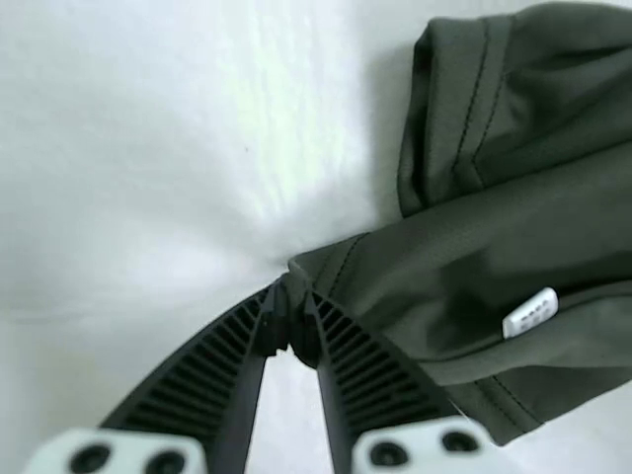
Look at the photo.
Q1. What distance separates the shirt near column 494, row 257 from the camera? Answer in a sentence.
A1. The depth of the shirt near column 494, row 257 is 0.143 m.

Q2. How distant is the shirt near column 494, row 257 from the spot at pixel column 573, row 282? Answer in a sentence.
A2. Going straight from the spot at pixel column 573, row 282 to the shirt near column 494, row 257 covers 0.029 m.

Q3. ok so the spot at pixel column 573, row 282 and the spot at pixel column 573, row 440, which one is further away from the camera in this shot
Answer in a sentence.
A3. Of the two, the spot at pixel column 573, row 282 and the spot at pixel column 573, row 440, the farther is the spot at pixel column 573, row 440.

Q4. Camera-to-spot at pixel column 152, row 413 range? Answer in a sentence.
A4. The spot at pixel column 152, row 413 appears at a camera distance of 0.084 m.

